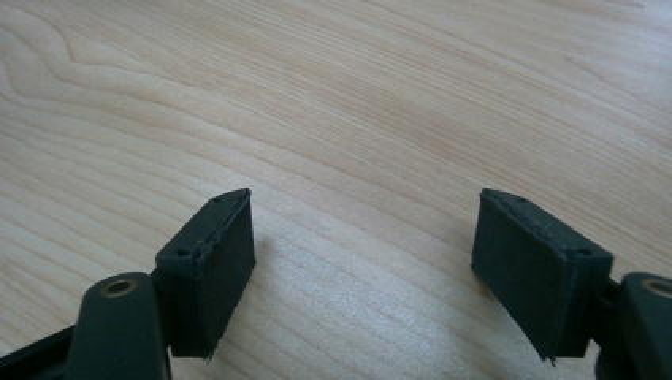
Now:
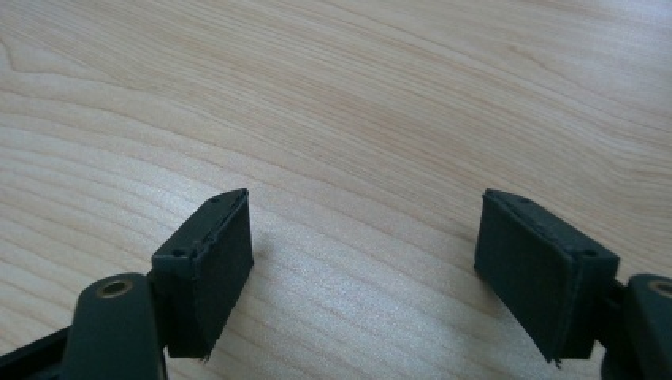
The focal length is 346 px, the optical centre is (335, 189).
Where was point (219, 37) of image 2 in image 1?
[271, 35]
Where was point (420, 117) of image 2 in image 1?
[476, 126]
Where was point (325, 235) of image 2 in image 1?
[382, 240]
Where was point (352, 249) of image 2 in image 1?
[410, 255]
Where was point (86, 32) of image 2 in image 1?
[140, 26]
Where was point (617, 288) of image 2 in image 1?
on the gripper
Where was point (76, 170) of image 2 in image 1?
[134, 162]
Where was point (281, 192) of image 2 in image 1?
[337, 194]
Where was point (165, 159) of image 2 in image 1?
[221, 155]
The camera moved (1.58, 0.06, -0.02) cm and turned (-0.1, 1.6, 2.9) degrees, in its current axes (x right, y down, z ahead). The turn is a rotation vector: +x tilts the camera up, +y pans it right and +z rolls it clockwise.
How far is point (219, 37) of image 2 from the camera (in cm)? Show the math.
In image 1: (271, 35)
Lens distortion: small
Without the rotation = (271, 35) rotated by (0.1, -1.6, -2.9) degrees = (253, 37)
Parallax in x = 253 - 219 = 34 px
Pixels from centre = 253 - 335 = -82 px
Depth = (focal length * move right - pixels from centre * move ahead) / parallax = (346 * 1.58 - (-82) * (-0.02)) / 34 = (546.68 - 1.64) / 34 = 545.04 / 34 = 16.0 cm
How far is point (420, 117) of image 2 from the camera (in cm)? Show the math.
In image 1: (476, 126)
Lens distortion: small
Without the rotation = (476, 126) rotated by (0.1, -1.6, -2.9) degrees = (462, 119)
Parallax in x = 462 - 420 = 42 px
Pixels from centre = 462 - 335 = 127 px
Depth = (focal length * move right - pixels from centre * move ahead) / parallax = (346 * 1.58 - 127 * (-0.02)) / 42 = (546.68 - (-2.54)) / 42 = 549.22 / 42 = 13.1 cm
